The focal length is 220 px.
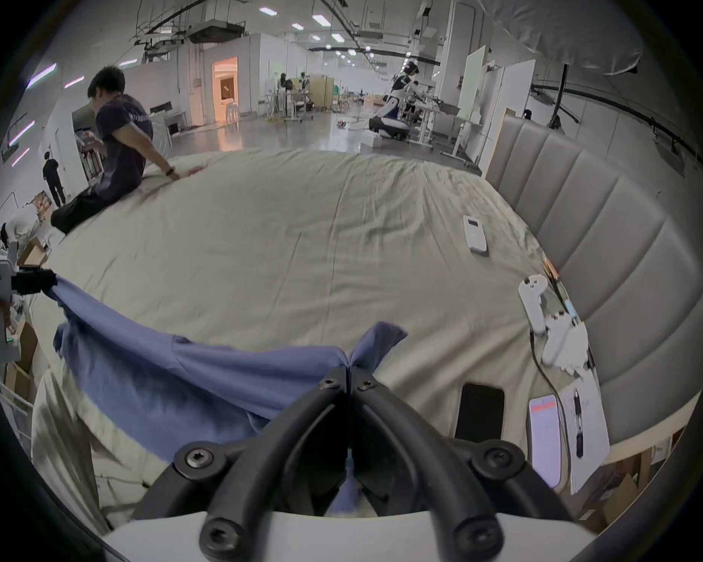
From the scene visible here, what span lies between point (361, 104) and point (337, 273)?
6.668 m

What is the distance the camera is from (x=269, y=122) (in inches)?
160.87

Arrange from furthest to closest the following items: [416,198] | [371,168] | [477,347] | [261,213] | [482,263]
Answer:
[371,168], [416,198], [261,213], [482,263], [477,347]

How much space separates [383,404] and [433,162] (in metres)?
3.213

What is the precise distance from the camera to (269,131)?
3436 millimetres

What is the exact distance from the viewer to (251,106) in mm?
4546

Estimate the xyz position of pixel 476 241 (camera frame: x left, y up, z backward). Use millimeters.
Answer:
(-285, 88, -434)

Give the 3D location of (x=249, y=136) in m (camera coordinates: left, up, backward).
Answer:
(1.931, 2.735, -3.188)

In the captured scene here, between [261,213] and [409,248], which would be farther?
[261,213]

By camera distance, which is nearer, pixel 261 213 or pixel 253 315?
pixel 253 315

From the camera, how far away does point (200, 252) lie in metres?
0.355

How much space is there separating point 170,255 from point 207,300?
176 mm

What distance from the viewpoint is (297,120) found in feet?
13.470

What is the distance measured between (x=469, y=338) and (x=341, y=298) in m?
0.206

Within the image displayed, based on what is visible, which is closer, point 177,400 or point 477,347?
point 177,400

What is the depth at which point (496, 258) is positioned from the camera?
422 mm

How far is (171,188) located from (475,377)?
1.010 m

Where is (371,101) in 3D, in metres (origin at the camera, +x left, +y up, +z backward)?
(-0.561, 4.966, -4.601)

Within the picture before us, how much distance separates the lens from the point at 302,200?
1.656 feet

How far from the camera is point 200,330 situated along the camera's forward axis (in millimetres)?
255

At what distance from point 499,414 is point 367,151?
299.4 cm

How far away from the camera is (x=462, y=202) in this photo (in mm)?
591

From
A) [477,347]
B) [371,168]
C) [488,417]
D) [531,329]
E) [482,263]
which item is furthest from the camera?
[371,168]
